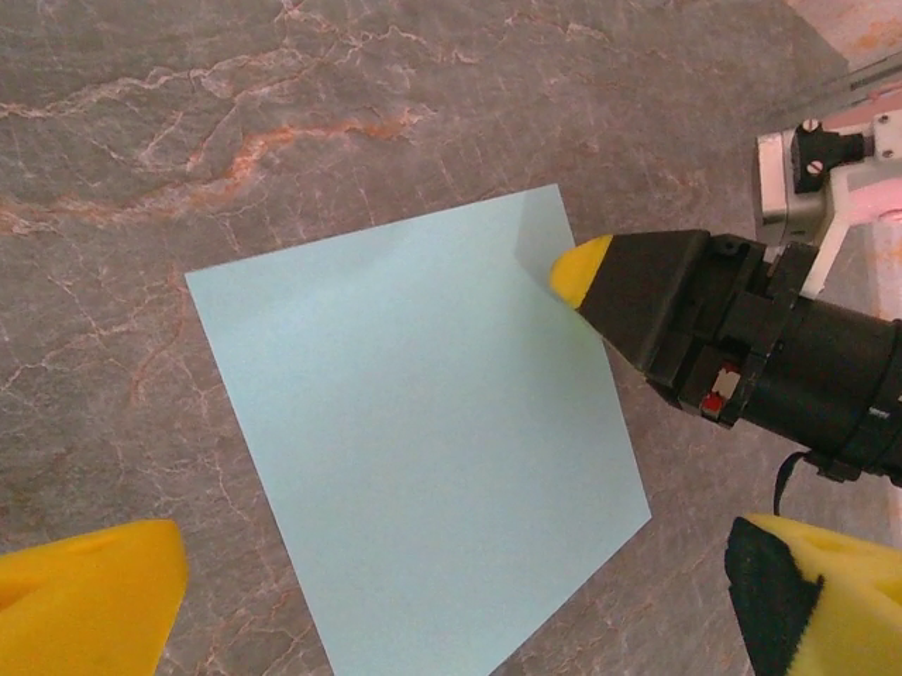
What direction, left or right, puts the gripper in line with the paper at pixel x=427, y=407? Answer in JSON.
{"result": "left"}
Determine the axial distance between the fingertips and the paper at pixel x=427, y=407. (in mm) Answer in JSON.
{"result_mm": 127}
